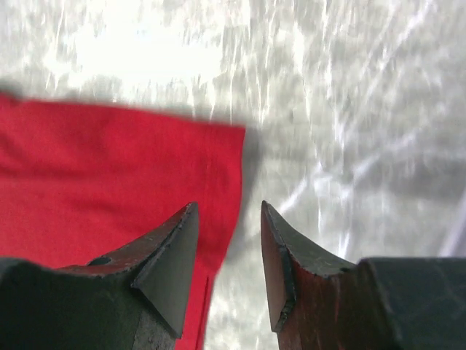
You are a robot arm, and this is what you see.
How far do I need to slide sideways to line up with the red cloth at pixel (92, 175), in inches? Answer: left: 4.3
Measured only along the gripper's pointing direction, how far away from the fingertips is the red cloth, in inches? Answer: 2.3
